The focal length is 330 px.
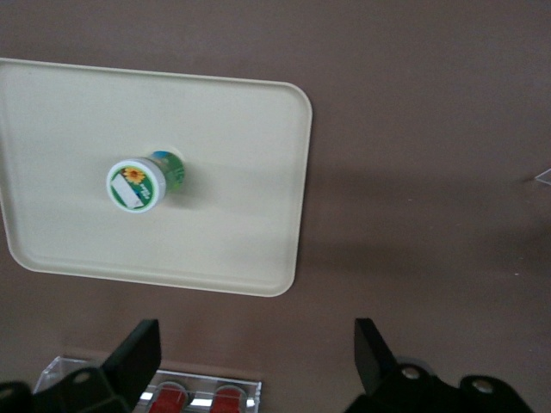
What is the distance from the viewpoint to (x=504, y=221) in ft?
1.324

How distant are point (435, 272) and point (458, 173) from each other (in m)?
0.131

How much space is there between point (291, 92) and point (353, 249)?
208 mm

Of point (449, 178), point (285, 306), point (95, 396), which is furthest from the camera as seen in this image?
point (285, 306)

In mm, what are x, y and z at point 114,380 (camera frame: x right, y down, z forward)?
(-52, 55, 104)

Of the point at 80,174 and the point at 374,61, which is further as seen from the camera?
the point at 80,174

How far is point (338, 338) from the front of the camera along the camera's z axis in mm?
468

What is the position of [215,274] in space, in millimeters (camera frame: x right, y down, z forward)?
(-86, 92, 448)

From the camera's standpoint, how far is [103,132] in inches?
15.64

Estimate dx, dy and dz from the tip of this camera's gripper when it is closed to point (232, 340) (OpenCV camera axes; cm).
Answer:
(-5.8, 14.0, 32.4)

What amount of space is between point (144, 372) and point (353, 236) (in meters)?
0.332

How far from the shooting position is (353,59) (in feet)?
1.178

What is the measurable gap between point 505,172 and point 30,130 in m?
0.572

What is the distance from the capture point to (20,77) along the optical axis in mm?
382

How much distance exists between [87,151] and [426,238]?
0.435m

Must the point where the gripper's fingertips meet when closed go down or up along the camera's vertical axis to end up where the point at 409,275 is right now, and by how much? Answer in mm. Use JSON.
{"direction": "down", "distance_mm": 37}

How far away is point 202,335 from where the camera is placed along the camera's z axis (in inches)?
18.87

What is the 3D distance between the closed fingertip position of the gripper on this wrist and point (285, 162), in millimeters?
264

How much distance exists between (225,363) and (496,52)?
0.525 meters

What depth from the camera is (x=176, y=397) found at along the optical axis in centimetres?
47.2

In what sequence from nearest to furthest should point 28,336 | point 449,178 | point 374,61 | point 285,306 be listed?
point 374,61, point 449,178, point 285,306, point 28,336

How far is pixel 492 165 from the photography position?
385 millimetres

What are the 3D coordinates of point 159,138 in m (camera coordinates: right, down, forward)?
(-0.143, -0.083, 0.396)

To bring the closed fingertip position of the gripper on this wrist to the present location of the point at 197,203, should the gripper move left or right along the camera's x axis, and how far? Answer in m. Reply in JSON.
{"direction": "left", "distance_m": 0.093}

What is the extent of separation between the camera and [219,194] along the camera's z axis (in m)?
0.413

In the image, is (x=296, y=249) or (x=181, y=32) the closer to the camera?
(x=181, y=32)

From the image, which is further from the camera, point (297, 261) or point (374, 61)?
point (297, 261)
